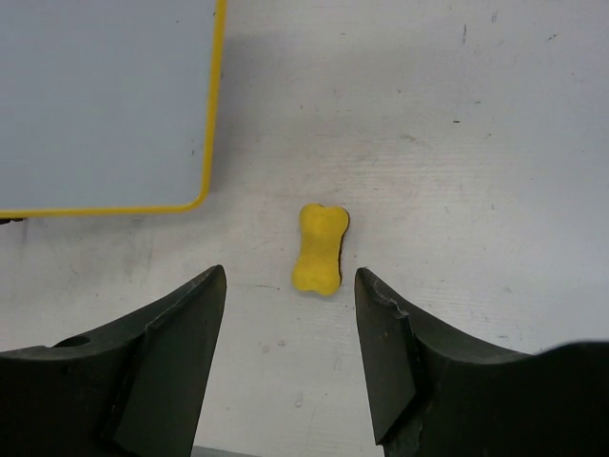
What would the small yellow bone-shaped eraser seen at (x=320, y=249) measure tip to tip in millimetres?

70

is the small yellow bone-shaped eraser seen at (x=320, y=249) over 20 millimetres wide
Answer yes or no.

Yes

